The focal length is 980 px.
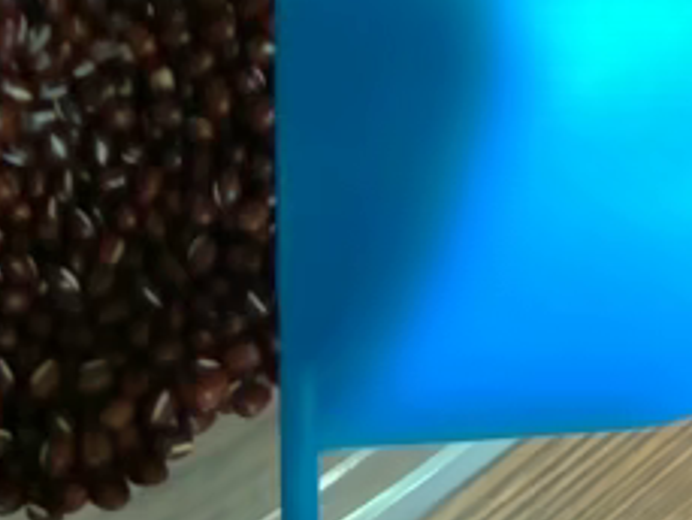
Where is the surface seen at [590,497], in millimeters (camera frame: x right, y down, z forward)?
(65, 63, 262)

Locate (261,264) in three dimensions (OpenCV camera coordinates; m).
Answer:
(-0.015, 0.001, 0.176)

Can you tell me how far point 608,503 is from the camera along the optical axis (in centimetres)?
26.4

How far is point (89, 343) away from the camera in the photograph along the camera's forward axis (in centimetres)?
16.5

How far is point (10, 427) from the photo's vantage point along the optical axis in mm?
160

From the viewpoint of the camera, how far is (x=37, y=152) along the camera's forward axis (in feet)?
0.509

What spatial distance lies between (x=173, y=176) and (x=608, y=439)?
0.489 ft

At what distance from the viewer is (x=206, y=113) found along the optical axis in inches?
6.59

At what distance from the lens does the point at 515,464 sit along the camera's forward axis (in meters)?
0.249

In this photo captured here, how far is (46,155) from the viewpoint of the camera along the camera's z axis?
0.156m

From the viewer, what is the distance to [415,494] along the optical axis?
9.41 inches

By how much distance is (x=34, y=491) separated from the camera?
16.0cm

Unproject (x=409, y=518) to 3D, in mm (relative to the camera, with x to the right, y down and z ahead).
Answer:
(15, 63, 240)
